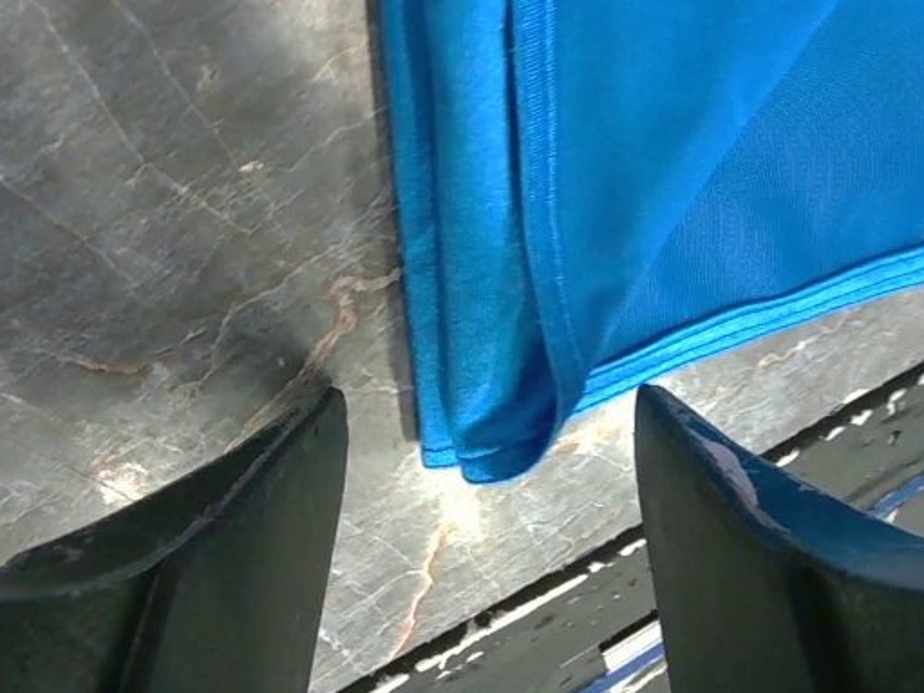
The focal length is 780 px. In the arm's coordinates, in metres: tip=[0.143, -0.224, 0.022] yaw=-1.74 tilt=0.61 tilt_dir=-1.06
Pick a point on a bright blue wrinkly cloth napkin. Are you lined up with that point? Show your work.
Bright blue wrinkly cloth napkin: pixel (763, 82)
Going straight down, the gripper lands at: (467, 383)
Error right in the image ≈ 0.069 m
Error up in the image ≈ 0.051 m
Image right, in the arm's axes = (cos(yaw), sin(yaw)) = (cos(-1.74), sin(-1.74)) = (-0.168, -0.986)
Image up, in the arm's axes = (-sin(yaw), cos(yaw)) = (0.986, -0.168)
Move = error right × image right + error up × image up = 0.069 × (-0.168, -0.986) + 0.051 × (0.986, -0.168) = (0.039, -0.077) m
Goal = tip + move = (0.143, -0.224) + (0.039, -0.077) = (0.182, -0.301) m
Distance to move = √(0.039² + (-0.077)²) = 0.086 m
Lined up (within 0.02 m)? 0.086 ≥ 0.02, so no
